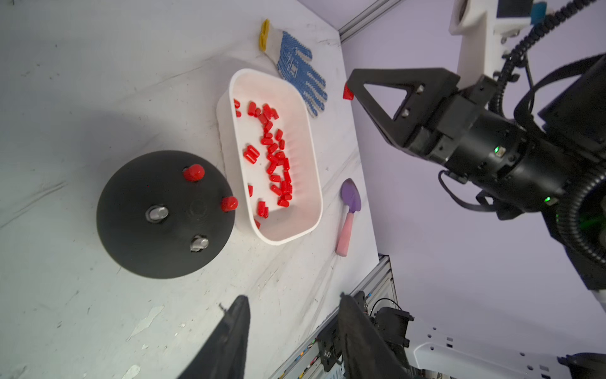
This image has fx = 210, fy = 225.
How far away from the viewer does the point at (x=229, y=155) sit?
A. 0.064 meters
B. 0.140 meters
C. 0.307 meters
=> C
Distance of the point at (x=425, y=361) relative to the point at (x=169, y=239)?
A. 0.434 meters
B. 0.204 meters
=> A
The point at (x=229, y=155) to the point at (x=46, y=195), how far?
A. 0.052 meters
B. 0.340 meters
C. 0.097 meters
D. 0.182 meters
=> D
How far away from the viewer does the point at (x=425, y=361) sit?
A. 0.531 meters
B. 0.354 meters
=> B
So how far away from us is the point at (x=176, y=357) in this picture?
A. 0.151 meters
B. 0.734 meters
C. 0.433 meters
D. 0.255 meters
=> D
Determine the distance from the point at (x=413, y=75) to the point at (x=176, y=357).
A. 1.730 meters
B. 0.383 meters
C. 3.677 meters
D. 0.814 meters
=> B
